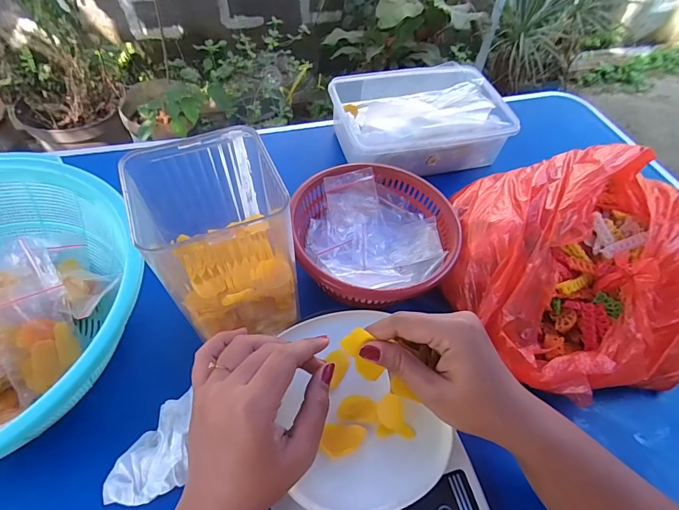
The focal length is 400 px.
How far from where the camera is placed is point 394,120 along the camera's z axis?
544mm

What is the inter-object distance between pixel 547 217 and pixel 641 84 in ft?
7.033

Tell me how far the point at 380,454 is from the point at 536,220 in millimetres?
271

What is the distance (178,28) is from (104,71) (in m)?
0.564

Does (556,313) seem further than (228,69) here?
No

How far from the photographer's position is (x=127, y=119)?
4.228 feet

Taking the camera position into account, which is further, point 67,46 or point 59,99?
point 59,99

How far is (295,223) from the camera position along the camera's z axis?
0.414m

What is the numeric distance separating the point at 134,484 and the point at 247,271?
187 millimetres

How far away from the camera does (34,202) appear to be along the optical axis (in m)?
0.411

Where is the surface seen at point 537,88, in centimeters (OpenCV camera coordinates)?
(73.7, -61.9, 147.4)

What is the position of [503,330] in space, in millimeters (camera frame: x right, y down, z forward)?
(145, 67, 350)

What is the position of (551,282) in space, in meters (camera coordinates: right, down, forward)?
(0.198, 0.026, 0.370)

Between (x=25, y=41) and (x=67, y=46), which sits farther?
(x=25, y=41)

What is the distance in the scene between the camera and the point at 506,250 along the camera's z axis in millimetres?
380

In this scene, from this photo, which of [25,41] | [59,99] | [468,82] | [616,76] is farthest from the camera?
[616,76]

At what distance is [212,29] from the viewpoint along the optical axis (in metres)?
1.722

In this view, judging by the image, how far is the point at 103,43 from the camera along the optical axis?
5.294 feet

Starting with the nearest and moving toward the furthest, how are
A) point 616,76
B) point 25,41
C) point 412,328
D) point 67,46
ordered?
1. point 412,328
2. point 67,46
3. point 25,41
4. point 616,76

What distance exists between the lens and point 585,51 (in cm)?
200.9

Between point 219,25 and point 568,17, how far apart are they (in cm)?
139.9

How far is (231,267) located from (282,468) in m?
0.160

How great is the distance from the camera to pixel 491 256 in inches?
15.26
